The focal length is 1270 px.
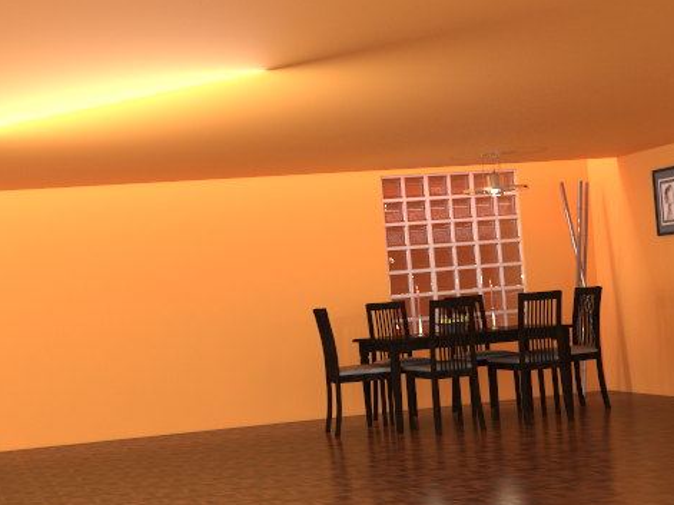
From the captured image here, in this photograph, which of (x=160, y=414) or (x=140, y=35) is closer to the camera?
(x=140, y=35)

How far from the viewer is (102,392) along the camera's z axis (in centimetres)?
862

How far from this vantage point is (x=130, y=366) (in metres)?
8.69

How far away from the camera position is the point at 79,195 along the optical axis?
8647 mm

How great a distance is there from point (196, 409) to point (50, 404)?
1.01 metres

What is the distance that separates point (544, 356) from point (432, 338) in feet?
2.46

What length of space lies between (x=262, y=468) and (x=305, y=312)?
2576 millimetres

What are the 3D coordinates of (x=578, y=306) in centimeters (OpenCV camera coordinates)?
(162, 37, 869)

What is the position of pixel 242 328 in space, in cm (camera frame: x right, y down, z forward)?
(-67, 54, 894)

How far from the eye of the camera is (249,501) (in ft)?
18.2

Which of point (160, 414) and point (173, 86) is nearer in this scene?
point (173, 86)

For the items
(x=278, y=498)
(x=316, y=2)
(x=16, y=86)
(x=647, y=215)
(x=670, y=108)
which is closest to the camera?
(x=316, y=2)

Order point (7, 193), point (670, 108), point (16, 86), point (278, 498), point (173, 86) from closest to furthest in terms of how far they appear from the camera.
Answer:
1. point (16, 86)
2. point (173, 86)
3. point (278, 498)
4. point (670, 108)
5. point (7, 193)

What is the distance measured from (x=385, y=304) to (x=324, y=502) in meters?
3.47

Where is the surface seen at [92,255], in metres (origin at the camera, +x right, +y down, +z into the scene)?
(-1.69, 0.02, 8.65)

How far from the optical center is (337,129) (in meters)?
6.47

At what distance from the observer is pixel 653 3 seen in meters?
4.09

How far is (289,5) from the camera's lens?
364cm

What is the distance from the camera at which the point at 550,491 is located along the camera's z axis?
17.4 ft

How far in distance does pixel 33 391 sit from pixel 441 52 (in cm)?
487

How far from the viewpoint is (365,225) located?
365 inches

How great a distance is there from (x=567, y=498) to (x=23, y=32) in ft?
9.28

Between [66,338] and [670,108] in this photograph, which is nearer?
[670,108]
